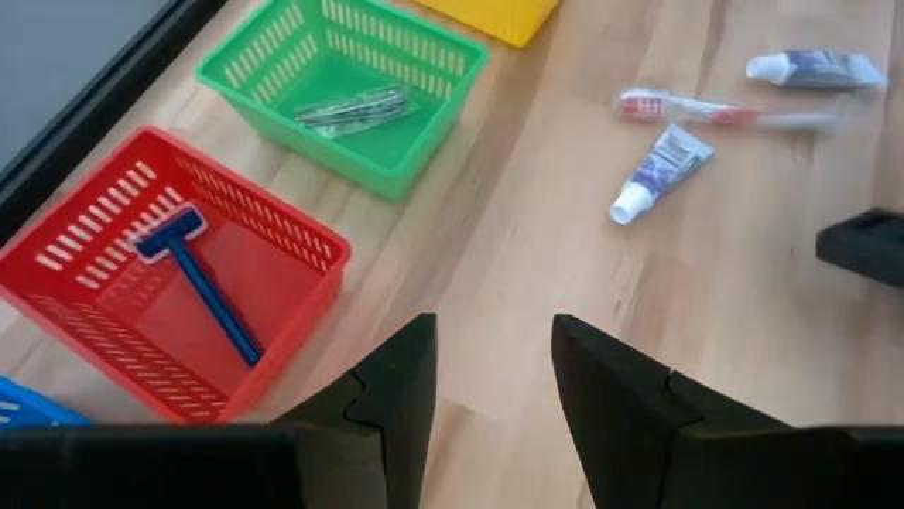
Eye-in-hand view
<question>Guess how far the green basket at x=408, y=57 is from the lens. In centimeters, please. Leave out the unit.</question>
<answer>32.2</answer>
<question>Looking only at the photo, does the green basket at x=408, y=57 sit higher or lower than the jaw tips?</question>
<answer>higher</answer>
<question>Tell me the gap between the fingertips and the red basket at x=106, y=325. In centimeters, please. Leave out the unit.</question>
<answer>25.4</answer>
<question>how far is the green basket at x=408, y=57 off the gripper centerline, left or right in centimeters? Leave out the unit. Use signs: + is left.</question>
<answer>4.4</answer>
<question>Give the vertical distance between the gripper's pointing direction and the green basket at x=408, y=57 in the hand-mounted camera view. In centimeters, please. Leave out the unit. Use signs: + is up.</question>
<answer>7.9</answer>
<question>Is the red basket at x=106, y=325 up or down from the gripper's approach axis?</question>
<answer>down</answer>
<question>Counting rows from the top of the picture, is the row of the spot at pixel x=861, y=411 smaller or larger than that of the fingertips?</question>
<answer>larger</answer>
